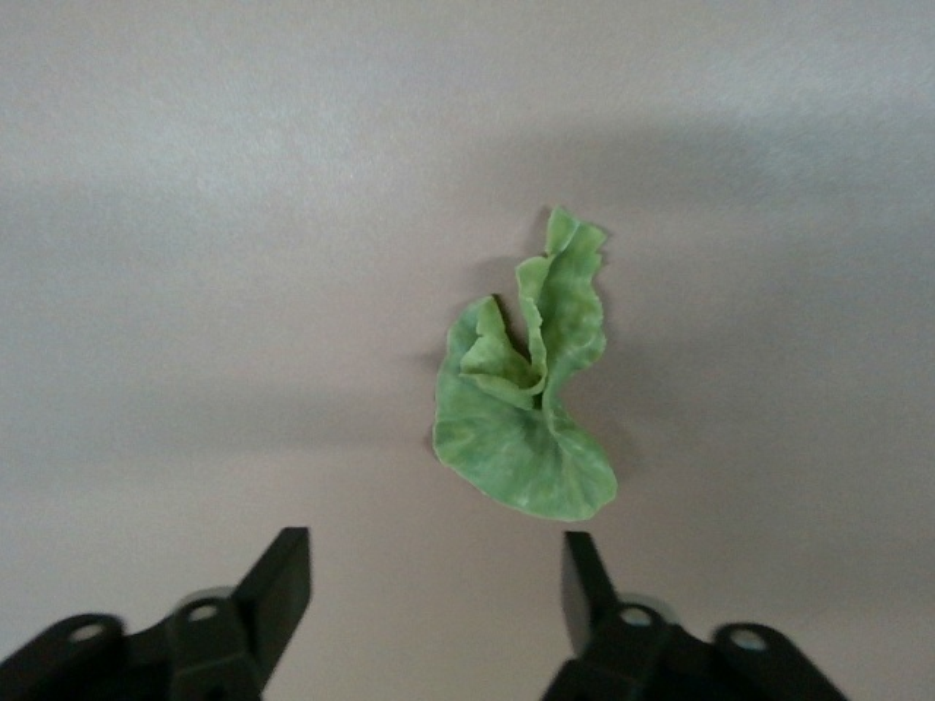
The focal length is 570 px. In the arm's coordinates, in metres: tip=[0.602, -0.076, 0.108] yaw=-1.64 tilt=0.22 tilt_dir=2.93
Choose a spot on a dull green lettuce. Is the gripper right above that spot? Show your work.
Dull green lettuce: at (504, 431)
Spot straight below the gripper: (457, 415)
Error right in the image ≈ 0.023 m
Error up in the image ≈ -0.007 m
Image right, in the arm's axes = (cos(yaw), sin(yaw)) = (cos(-1.64), sin(-1.64)) = (-0.069, -0.998)
Image up, in the arm's axes = (-sin(yaw), cos(yaw)) = (0.998, -0.069)
Move = error right · image right + error up · image up = 0.023 · (-0.069, -0.998) + (-0.007) · (0.998, -0.069) = (-0.009, -0.022) m
Target = tip + move = (0.602, -0.076) + (-0.009, -0.022) = (0.593, -0.098) m
Distance to move = √((-0.009)² + (-0.022)²) = 0.024 m
Lined up (within 0.02 m)? 0.024 ≥ 0.02, so no
